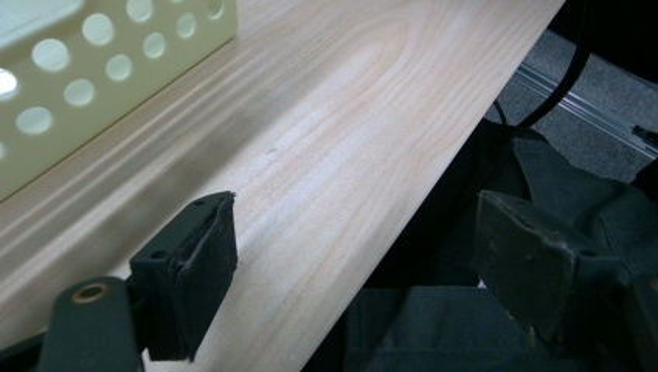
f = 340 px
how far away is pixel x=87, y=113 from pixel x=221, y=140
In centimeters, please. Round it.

roughly 5 centimeters

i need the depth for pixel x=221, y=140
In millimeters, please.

Its depth is about 133 millimeters.

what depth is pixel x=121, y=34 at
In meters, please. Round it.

About 0.11 meters from the camera.

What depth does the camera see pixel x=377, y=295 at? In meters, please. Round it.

It's roughly 0.20 meters from the lens.

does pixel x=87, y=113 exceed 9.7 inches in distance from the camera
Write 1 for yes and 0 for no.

0

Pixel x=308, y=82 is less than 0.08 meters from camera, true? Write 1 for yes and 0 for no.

0

